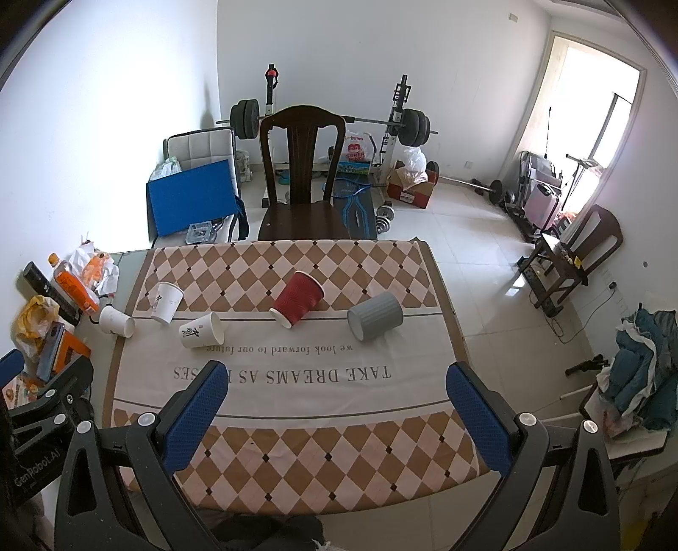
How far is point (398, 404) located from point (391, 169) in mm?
2084

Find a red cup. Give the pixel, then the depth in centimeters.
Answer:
[297, 299], 54.4 centimeters

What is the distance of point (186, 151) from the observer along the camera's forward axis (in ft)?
3.51

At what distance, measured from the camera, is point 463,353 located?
0.58 metres

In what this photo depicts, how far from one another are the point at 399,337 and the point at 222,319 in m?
0.41

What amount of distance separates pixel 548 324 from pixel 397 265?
67.36 inches

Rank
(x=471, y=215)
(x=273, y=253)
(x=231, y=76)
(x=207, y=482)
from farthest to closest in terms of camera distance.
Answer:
(x=471, y=215), (x=231, y=76), (x=273, y=253), (x=207, y=482)

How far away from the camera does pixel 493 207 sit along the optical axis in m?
2.38

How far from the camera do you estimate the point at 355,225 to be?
66.82 inches

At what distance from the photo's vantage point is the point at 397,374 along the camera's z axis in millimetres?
535

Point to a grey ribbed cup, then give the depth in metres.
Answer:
(374, 316), 0.529 metres

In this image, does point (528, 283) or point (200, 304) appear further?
point (528, 283)

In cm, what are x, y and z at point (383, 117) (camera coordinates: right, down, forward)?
(40.5, -149.9, 190.9)

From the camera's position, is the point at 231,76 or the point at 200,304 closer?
the point at 200,304

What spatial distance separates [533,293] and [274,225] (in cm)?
198.6

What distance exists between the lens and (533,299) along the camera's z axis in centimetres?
165.6

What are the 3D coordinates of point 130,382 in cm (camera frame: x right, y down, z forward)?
(-48.1, 21.9, 43.5)

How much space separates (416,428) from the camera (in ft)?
1.52

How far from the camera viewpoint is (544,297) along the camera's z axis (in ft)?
5.14
